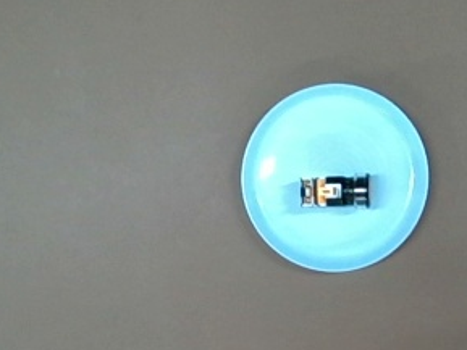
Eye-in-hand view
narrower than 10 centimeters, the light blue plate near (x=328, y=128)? nope
